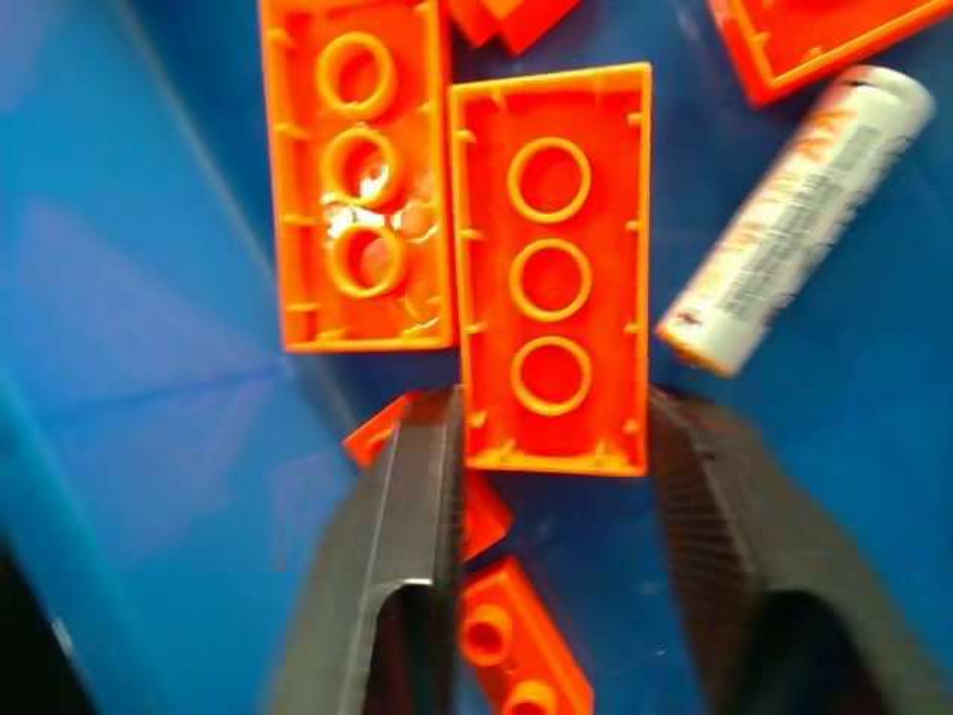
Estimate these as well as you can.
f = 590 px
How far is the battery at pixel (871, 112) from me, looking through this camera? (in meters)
0.084
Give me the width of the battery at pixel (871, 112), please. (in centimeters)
1.4
